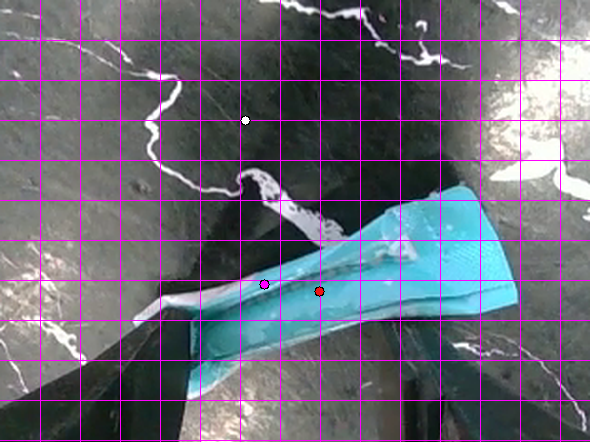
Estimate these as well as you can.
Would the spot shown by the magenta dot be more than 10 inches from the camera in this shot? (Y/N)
N
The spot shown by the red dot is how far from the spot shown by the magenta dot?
0.4 inches
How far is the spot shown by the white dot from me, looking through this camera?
5.3 inches
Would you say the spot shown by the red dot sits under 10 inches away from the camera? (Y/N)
Y
